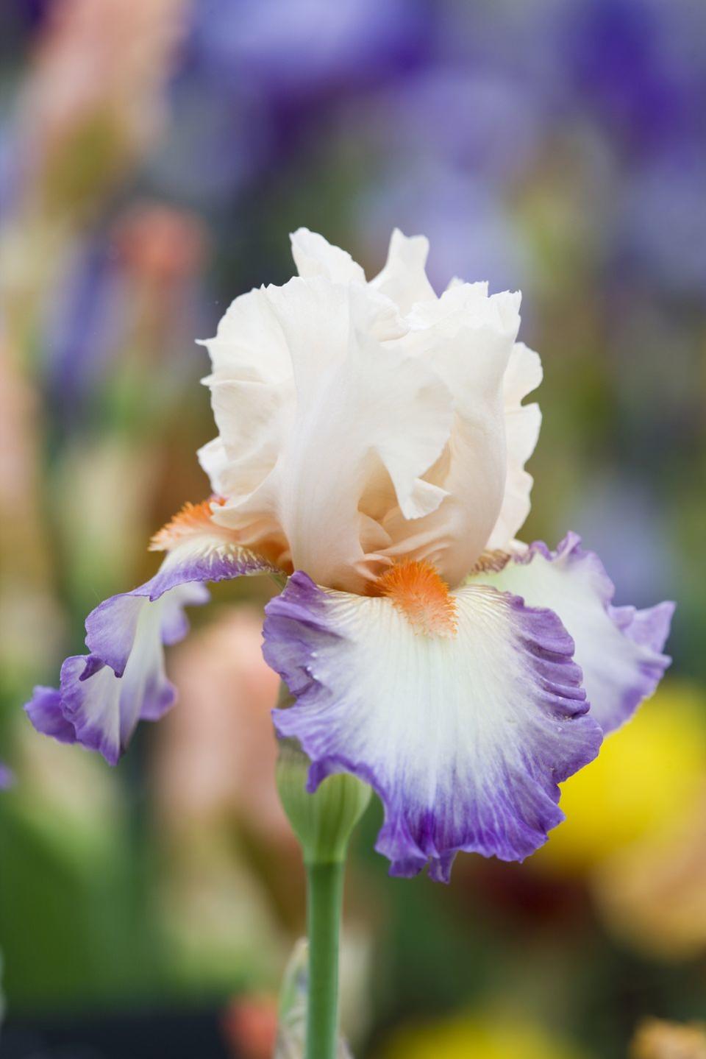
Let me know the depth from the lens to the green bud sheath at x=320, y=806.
391mm
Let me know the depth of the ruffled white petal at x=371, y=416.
378mm
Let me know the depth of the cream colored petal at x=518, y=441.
420mm
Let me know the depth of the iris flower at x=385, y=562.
392mm
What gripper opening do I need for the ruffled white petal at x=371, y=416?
66mm
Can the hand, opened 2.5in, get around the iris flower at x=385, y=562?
no
